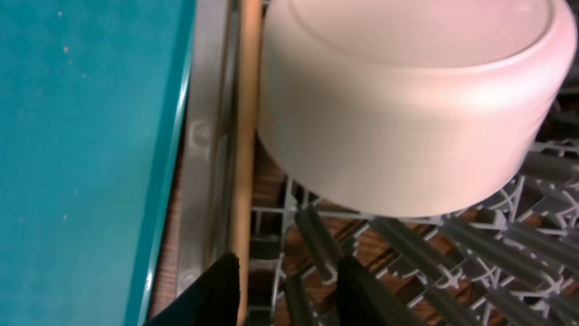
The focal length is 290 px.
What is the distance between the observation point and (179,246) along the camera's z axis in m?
0.194

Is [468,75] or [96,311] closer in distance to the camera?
[468,75]

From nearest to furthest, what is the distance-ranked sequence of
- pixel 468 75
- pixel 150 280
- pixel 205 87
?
pixel 468 75
pixel 205 87
pixel 150 280

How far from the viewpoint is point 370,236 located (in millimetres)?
212

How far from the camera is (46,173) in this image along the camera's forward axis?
7.18 inches

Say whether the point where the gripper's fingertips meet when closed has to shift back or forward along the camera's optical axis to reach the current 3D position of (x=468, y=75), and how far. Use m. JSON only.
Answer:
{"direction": "back", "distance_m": 0.017}

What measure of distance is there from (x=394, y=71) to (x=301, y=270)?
0.159 metres

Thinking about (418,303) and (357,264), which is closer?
(357,264)

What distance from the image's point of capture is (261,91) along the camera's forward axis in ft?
0.350

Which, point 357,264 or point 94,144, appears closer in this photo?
point 357,264

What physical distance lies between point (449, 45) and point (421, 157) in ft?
0.103

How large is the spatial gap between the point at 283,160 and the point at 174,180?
0.107 meters

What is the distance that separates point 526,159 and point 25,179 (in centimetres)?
28.7

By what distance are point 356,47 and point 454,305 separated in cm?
19.4

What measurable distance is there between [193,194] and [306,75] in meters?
0.125

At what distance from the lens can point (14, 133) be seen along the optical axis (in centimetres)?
17.6

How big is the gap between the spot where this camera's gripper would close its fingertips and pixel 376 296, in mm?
36

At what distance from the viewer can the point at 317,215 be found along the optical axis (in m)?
0.170

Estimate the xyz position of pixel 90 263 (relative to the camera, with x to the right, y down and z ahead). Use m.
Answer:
(-0.132, 0.069, 0.195)

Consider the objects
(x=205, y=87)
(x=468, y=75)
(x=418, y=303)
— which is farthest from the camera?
(x=418, y=303)

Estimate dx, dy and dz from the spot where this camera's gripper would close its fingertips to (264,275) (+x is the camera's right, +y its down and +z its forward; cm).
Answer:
(-1.5, 4.4, 10.8)

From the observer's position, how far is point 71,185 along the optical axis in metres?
0.185

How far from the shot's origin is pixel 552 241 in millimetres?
187

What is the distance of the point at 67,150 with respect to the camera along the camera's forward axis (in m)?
0.181

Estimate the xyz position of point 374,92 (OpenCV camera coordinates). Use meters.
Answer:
(0.025, -0.019, 0.083)

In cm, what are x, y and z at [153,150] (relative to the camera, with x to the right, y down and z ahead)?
(-8.6, -0.7, 18.8)

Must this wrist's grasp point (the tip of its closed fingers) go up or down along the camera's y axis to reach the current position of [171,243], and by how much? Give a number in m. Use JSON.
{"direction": "down", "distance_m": 0.020}
